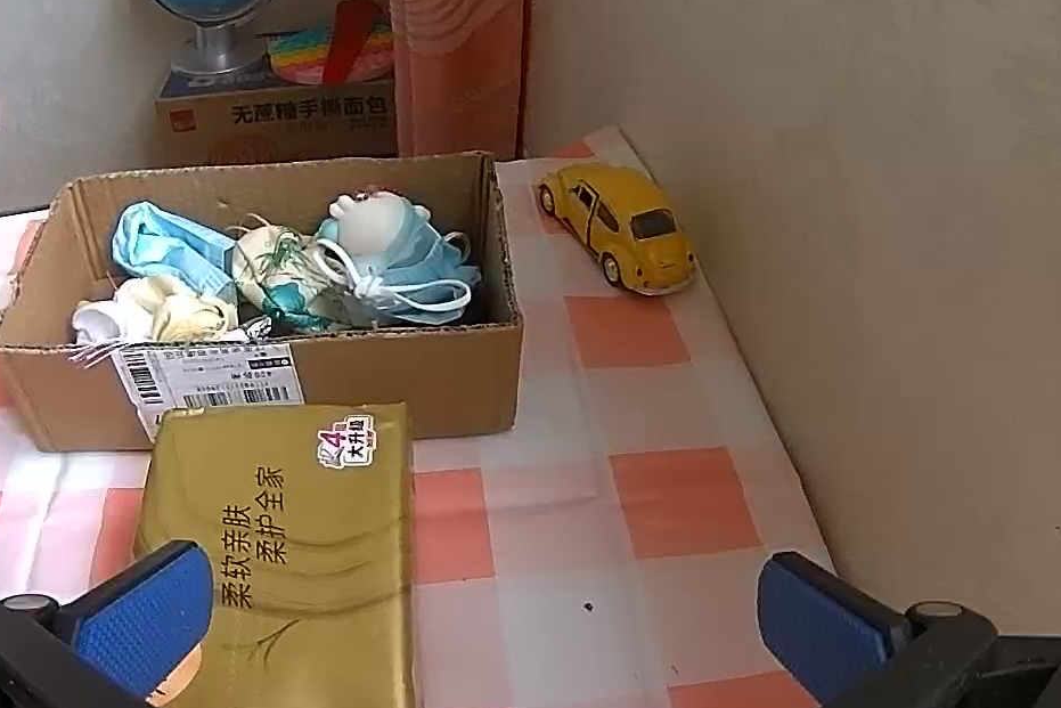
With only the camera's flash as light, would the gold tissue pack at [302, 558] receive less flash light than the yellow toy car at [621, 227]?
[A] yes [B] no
B
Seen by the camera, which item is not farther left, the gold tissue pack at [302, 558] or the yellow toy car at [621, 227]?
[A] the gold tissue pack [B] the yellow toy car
B
